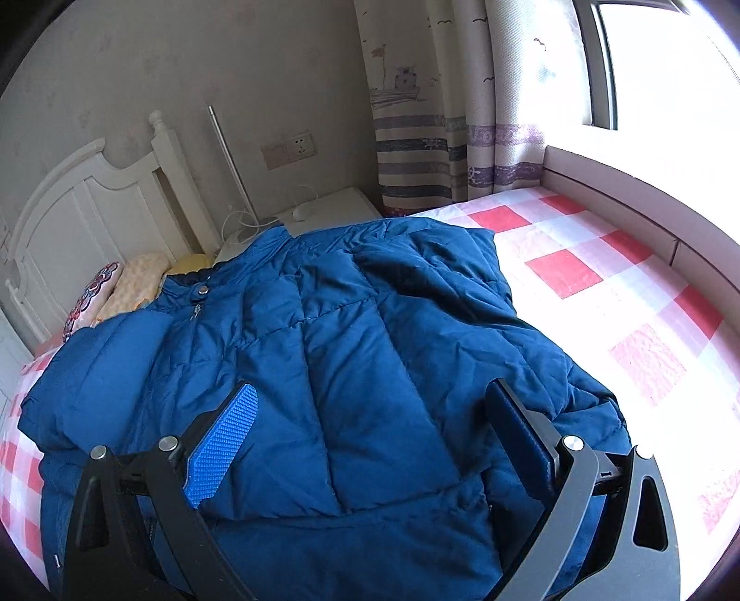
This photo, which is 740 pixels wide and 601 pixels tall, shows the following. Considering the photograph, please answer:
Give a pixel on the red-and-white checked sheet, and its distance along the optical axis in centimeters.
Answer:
(601,301), 16.8 centimeters

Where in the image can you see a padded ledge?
[648, 199]

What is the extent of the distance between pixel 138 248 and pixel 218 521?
111.0 centimetres

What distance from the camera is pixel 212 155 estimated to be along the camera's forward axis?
73.7 centimetres

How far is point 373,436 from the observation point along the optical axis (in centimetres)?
11.4

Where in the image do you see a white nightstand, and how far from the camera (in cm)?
(324, 213), 79.7 cm

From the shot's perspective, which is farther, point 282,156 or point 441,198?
point 282,156

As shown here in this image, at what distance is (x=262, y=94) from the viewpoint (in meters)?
0.67

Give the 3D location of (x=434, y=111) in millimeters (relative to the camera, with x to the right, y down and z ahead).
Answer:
(141, -443, 534)

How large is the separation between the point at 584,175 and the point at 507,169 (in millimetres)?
108

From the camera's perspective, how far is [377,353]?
148 mm

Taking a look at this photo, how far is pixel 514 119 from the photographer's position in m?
0.27

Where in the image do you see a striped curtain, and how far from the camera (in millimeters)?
(440, 139), 570 millimeters

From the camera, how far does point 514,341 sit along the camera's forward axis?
12.4 centimetres

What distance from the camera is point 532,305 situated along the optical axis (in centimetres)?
18.6

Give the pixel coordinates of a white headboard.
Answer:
(83, 208)

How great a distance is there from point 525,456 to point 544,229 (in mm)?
259

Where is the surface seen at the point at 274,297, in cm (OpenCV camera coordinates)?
(-7.3, -0.4, 20.3)

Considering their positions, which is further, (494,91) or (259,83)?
(259,83)

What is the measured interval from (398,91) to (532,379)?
2.209 ft

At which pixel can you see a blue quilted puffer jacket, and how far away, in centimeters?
(347, 324), 17.0 centimeters

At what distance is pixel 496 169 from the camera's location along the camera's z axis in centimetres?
32.8

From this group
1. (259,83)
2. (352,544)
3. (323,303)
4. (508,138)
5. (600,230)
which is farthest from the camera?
(259,83)
